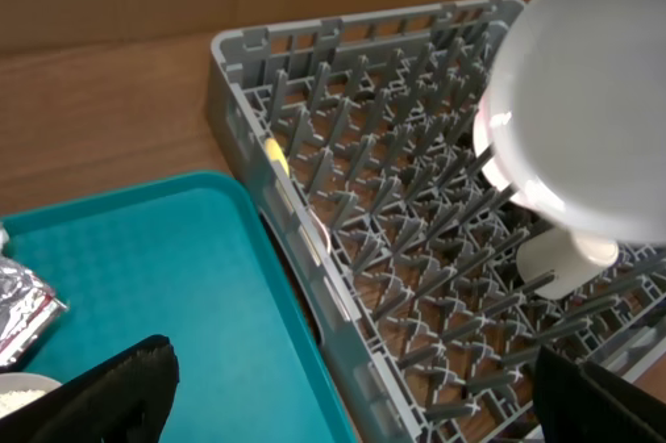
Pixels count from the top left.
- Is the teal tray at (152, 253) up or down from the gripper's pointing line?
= down
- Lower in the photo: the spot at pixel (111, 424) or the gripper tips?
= the spot at pixel (111, 424)
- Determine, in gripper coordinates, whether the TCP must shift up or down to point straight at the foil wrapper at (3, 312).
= down
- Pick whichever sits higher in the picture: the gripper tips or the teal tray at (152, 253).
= the teal tray at (152, 253)
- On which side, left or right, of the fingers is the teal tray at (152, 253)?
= left
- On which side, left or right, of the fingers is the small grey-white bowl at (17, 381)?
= left
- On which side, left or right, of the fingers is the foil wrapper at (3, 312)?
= left
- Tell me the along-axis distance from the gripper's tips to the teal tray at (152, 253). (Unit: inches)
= 11.1
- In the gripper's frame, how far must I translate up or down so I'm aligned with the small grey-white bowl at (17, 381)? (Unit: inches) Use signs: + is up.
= -7.3
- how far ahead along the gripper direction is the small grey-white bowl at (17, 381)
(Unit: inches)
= 6.2
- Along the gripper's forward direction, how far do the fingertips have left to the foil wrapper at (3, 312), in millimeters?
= 184
